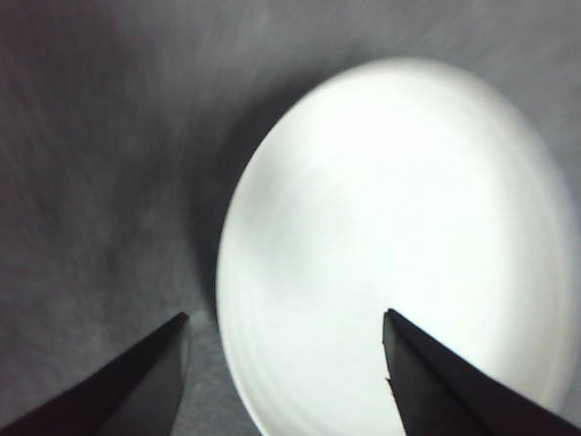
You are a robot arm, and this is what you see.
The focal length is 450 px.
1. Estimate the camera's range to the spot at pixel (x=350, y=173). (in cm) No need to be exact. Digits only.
24
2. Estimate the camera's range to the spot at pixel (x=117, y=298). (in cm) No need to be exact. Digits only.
20
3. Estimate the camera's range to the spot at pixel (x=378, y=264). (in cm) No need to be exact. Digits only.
24
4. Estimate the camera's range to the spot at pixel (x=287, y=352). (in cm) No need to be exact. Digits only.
21
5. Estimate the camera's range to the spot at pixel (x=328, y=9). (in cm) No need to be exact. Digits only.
25
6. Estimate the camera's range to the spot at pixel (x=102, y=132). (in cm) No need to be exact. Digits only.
21
